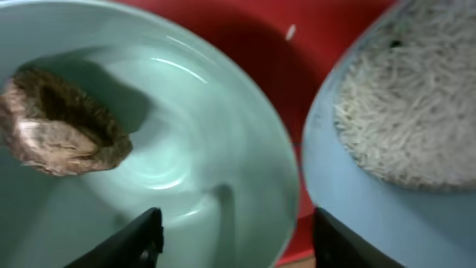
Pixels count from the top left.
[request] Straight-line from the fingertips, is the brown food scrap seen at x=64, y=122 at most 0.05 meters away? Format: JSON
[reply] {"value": false}
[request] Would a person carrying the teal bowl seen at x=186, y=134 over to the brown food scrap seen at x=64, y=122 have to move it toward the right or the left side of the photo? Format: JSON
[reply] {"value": "left"}
